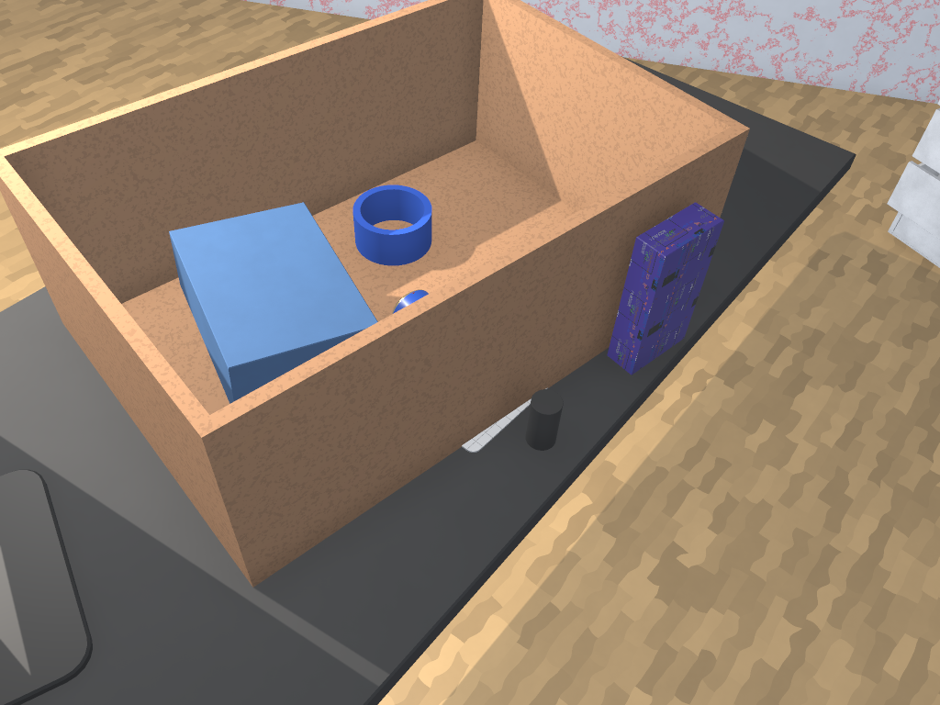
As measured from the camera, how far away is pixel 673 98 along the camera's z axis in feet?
2.827

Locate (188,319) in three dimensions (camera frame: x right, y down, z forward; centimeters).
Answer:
(-31.1, -3.6, 91.6)

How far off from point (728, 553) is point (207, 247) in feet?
4.348

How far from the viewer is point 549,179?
1.081m

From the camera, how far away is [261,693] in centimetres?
65.6

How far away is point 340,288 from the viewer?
2.570 feet

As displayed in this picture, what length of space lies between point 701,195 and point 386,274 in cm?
36.6

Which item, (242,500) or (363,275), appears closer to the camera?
(242,500)

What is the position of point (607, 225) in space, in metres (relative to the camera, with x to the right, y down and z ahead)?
(0.124, -0.115, 0.747)

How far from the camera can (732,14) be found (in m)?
2.881

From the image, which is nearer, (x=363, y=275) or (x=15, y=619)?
(x=15, y=619)

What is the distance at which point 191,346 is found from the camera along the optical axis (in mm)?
890

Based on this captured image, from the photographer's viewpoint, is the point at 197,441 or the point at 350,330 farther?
the point at 350,330

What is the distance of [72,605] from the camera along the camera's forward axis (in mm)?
687

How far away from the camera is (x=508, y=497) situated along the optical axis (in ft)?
2.573

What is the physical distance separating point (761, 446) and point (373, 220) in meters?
1.250

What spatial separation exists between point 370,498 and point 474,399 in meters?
0.132
